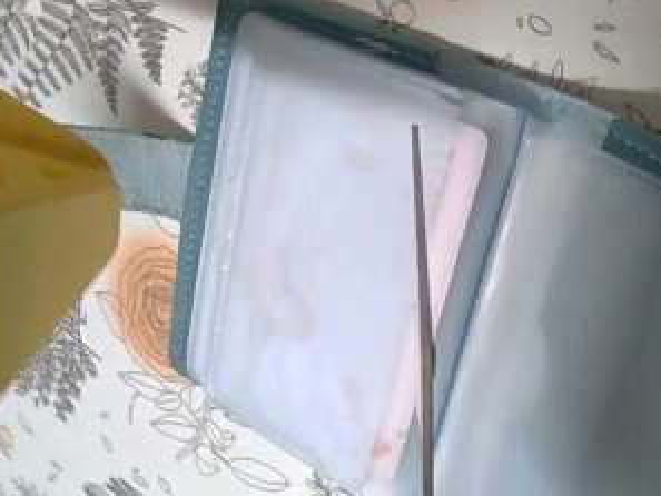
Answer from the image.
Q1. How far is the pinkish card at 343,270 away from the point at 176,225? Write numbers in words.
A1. six centimetres

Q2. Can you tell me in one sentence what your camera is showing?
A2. A teal wallet-like holder lies open on a white surface printed with flowers and leaves, with a pale card in one of its clear sleeves, a thin metal rod in front of it and a yellow object at the left.

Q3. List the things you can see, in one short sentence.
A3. I can see an open teal holder with clear sleeves, a pale pinkish card, a thin grey metal rod, something yellow at the left edge and a floral-patterned surface.

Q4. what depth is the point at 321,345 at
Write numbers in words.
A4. twenty centimetres

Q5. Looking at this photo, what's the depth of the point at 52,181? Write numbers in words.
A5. fourteen centimetres

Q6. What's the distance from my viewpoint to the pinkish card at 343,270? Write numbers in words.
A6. nineteen centimetres

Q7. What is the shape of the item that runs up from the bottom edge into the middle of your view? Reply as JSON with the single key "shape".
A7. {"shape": "long, thin and tapering"}

